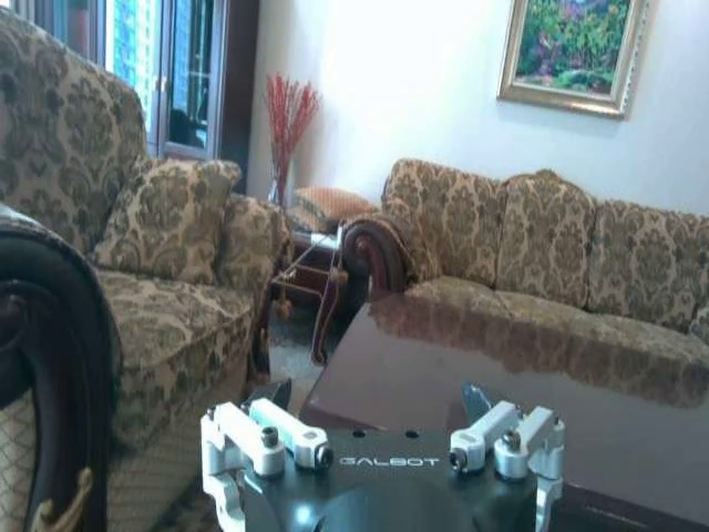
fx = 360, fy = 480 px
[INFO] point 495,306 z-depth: 5.9 feet
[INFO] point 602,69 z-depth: 7.7 feet
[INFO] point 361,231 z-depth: 6.1 feet
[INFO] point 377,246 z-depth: 6.0 feet
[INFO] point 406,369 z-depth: 2.7 feet
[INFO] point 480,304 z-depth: 5.8 feet
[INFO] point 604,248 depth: 7.1 feet
